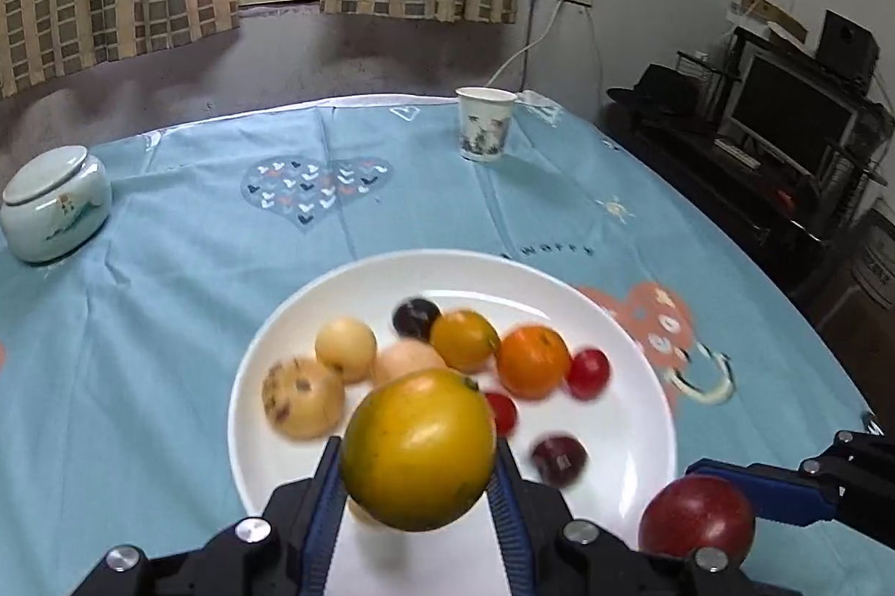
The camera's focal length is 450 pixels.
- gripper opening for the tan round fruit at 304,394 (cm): 4.5
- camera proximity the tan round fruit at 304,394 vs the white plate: white plate
